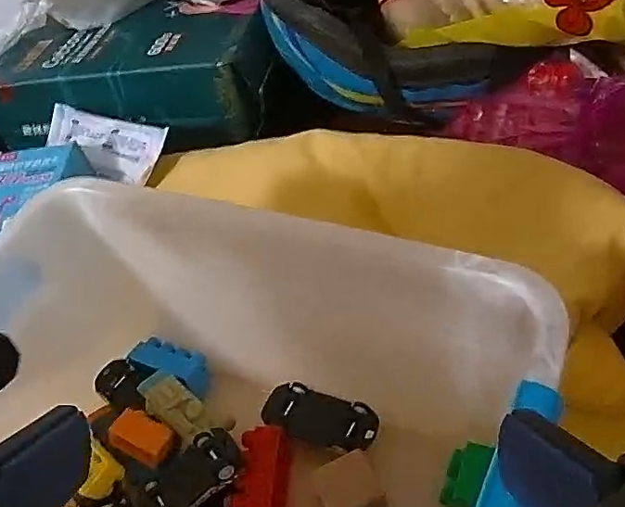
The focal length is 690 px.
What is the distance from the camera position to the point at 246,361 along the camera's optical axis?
0.400 m

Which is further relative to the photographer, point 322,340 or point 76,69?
point 76,69

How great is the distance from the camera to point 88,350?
0.396 meters

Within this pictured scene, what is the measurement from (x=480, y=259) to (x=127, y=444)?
222 millimetres

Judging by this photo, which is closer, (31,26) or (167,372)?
(167,372)

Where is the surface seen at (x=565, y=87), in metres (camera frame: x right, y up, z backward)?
(0.168, 0.110, -0.428)

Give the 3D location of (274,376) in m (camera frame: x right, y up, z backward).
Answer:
(-0.022, -0.071, -0.395)

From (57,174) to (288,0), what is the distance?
21.2 centimetres

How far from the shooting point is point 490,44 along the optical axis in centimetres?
44.9

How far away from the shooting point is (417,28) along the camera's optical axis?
0.477m

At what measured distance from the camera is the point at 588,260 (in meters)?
0.335

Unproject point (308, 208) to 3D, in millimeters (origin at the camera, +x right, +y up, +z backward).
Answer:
(-3, 31, -470)

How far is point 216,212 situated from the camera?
1.051ft

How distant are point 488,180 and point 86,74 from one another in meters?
0.341

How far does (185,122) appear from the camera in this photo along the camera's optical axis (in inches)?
21.46

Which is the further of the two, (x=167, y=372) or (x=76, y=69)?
(x=76, y=69)

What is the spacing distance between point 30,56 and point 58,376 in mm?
359

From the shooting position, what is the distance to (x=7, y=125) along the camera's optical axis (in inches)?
23.52

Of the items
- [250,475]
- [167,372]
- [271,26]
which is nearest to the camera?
[250,475]

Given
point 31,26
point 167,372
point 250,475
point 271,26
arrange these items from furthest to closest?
point 31,26 > point 271,26 > point 167,372 > point 250,475

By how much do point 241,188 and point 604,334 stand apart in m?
0.269

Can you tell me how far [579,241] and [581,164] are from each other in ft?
0.306

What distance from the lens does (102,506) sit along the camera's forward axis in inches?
13.98
